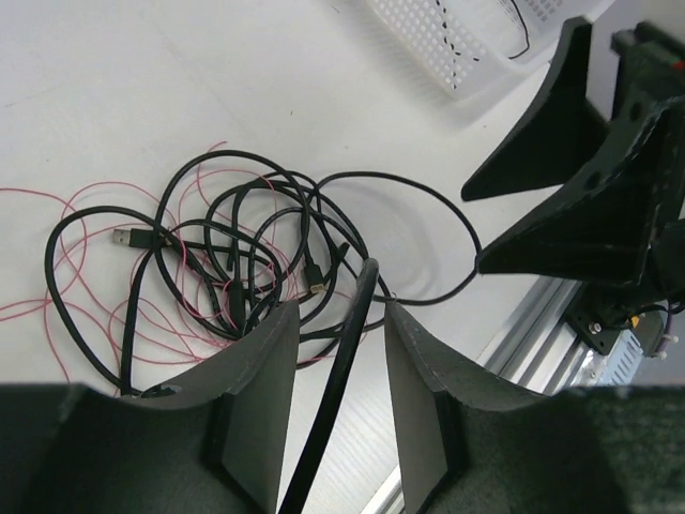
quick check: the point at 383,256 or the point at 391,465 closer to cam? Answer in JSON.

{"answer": "point at 391,465"}

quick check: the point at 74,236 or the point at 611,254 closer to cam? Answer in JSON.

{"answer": "point at 611,254"}

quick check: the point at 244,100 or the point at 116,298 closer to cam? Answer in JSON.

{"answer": "point at 116,298"}

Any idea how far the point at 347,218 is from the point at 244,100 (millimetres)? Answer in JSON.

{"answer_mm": 163}

